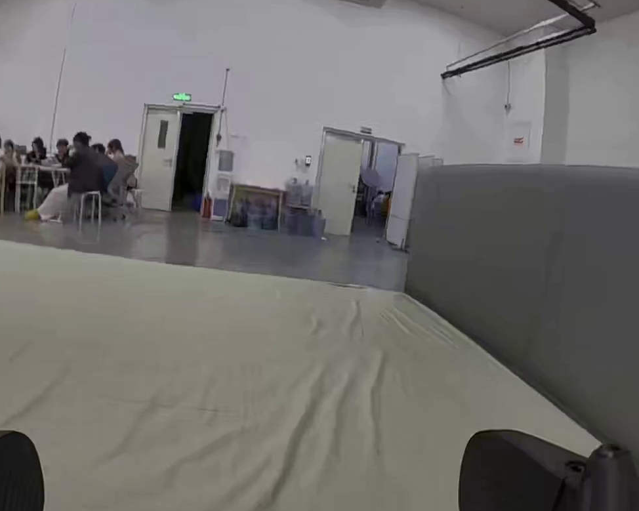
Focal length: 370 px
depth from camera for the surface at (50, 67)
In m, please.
Roughly 5.677 m.
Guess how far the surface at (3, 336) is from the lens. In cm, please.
The camera is 51.3 cm from the surface at (3, 336).
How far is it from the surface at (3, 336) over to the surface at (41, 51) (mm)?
Roughly 8433 mm in a straight line.
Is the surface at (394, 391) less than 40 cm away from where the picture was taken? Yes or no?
No.
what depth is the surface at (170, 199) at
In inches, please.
Depth: 270.9 in.
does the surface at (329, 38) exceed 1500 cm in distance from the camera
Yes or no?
No.
